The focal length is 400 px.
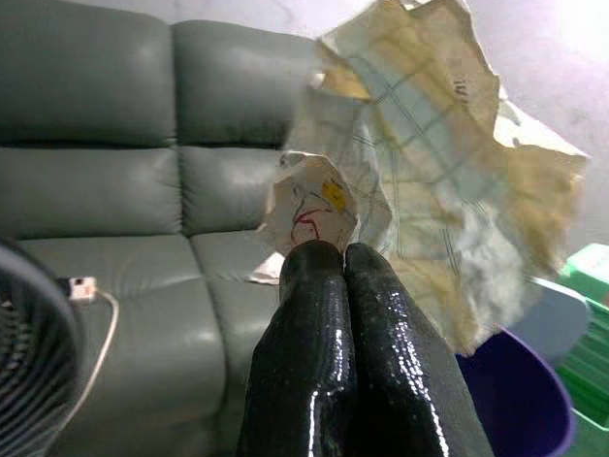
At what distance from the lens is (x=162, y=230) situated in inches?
39.89

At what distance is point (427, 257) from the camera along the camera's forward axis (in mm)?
135

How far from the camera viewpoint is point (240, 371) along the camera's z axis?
2.415 feet

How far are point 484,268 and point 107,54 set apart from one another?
1056 millimetres

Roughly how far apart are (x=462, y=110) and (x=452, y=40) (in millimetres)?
23

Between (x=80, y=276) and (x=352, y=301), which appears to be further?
(x=80, y=276)

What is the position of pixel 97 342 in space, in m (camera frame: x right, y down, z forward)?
(-0.346, 0.192, 0.653)

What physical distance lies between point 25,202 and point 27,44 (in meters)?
0.354

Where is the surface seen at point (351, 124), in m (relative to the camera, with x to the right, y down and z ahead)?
(0.016, -0.035, 0.130)

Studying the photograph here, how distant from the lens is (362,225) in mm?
127

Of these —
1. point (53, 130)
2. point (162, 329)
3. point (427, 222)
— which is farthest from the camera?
point (53, 130)

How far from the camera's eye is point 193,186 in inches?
41.17

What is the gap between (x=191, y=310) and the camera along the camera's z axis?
2.527 ft

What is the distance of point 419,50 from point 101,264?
0.883 m

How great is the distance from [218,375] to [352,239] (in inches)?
26.76

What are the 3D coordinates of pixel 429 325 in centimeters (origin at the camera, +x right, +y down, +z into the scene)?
(2.1, 1.6, 6.5)

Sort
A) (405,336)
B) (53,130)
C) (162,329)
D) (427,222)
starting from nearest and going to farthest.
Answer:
(405,336)
(427,222)
(162,329)
(53,130)

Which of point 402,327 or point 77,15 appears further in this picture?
point 77,15

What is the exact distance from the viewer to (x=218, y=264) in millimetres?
915

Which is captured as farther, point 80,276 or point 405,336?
point 80,276

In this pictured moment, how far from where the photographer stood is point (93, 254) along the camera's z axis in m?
0.877

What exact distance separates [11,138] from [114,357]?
2.009ft

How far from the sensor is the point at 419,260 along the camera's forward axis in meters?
0.135
